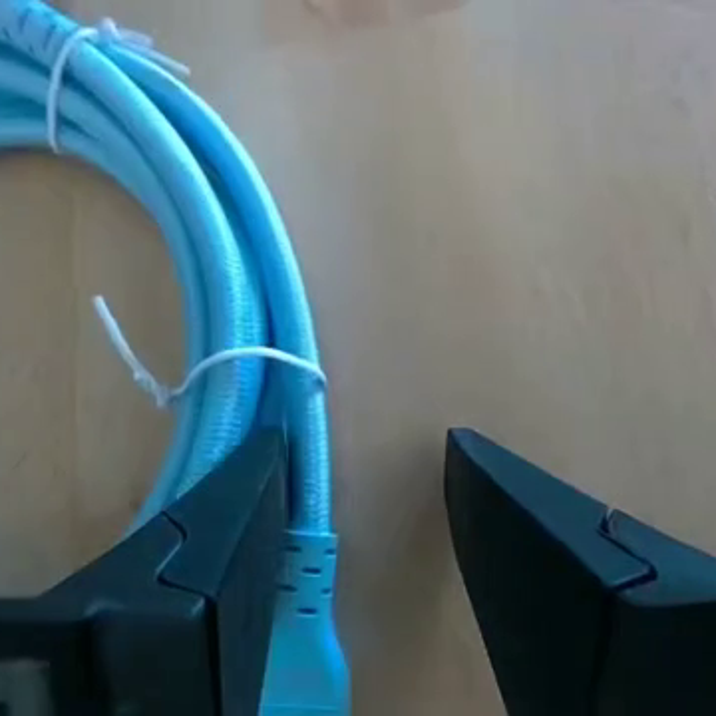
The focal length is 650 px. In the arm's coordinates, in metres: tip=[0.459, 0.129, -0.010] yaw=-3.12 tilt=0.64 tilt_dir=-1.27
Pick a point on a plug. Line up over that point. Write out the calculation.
Plug: pixel (305, 621)
Where the gripper would land: (380, 466)
Error right in the image ≈ -0.011 m
Error up in the image ≈ -0.024 m
Image right, in the arm's axes = (cos(yaw), sin(yaw)) = (cos(-3.12), sin(-3.12)) = (-1.000, -0.022)
Image up, in the arm's axes = (-sin(yaw), cos(yaw)) = (0.022, -1.000)
Move = error right × image right + error up × image up = -0.011 × (-1.000, -0.022) + (-0.024) × (0.022, -1.000) = (0.010, 0.024) m
Goal = tip + move = (0.459, 0.129) + (0.010, 0.024) = (0.469, 0.153) m
Distance to move = √(0.010² + 0.024²) = 0.026 m
Already lined up (within 0.02 m)? 0.026 ≥ 0.02, so no
